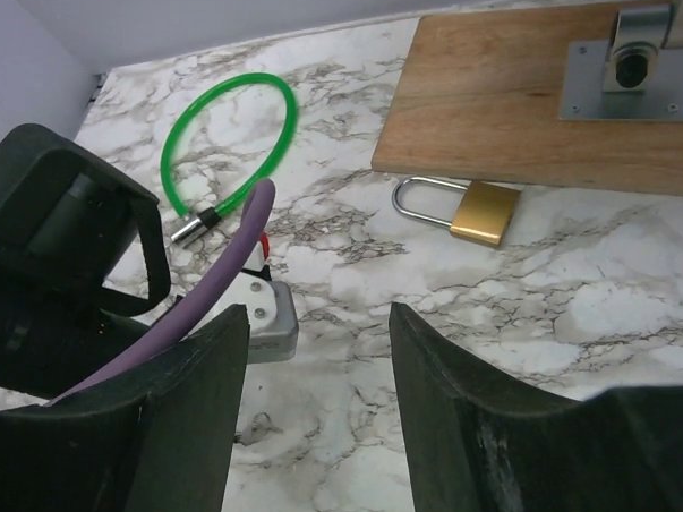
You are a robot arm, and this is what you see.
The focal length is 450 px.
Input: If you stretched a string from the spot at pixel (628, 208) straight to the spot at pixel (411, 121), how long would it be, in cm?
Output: About 21.8 centimeters, straight-line.
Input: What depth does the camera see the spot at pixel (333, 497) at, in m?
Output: Around 0.347 meters.
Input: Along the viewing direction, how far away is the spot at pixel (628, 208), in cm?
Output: I'd say 37.1 centimeters.
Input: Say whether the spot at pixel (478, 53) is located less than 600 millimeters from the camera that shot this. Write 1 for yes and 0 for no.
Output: 1
